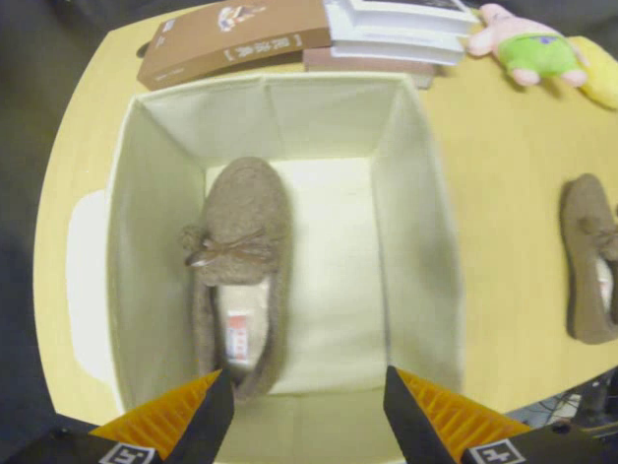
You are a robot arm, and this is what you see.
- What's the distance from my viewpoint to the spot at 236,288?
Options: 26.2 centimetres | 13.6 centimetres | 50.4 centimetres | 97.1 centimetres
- 26.2 centimetres
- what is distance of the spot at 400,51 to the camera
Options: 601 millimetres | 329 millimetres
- 329 millimetres
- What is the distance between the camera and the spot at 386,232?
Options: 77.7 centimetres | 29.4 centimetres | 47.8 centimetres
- 29.4 centimetres
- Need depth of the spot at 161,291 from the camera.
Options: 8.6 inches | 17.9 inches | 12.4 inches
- 8.6 inches
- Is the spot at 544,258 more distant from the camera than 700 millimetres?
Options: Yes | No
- No
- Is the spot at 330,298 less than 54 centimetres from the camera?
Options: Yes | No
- Yes
